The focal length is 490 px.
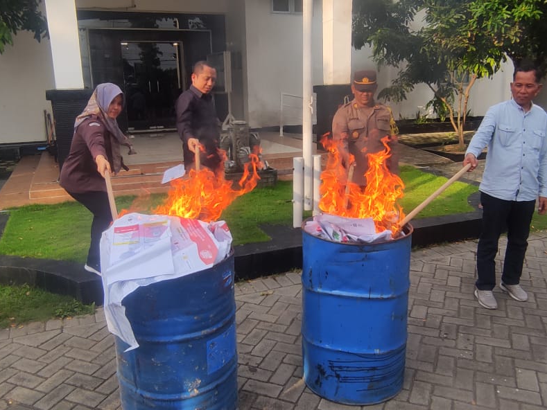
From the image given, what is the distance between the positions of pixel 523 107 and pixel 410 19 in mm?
7868

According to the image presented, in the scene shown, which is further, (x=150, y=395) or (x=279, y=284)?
(x=279, y=284)

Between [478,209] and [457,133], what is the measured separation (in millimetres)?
6709

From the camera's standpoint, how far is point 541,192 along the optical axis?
3.95 metres

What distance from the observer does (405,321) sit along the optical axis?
2.91 m

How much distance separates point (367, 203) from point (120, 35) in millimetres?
10111

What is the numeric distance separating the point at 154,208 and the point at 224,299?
370cm

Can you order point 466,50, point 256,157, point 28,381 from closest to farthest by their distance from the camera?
point 28,381 < point 256,157 < point 466,50

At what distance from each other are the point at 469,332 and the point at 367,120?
6.56ft

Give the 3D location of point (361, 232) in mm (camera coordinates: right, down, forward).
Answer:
(506, 157, 2807)

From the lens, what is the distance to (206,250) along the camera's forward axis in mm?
2432

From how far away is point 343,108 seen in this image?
15.2 feet

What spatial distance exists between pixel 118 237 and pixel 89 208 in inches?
81.1

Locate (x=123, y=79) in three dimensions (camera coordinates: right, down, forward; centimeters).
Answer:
(-363, -304, 1183)

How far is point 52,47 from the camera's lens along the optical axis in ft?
22.1

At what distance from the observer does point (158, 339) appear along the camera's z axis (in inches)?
96.4

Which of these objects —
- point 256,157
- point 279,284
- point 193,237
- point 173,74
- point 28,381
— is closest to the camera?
point 193,237

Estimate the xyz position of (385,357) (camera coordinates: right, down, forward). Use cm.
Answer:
(65, 89, 285)

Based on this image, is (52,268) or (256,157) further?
(256,157)

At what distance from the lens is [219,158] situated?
5423mm

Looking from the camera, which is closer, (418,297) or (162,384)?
(162,384)

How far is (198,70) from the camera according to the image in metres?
4.82

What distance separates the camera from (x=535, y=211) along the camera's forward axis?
670 cm
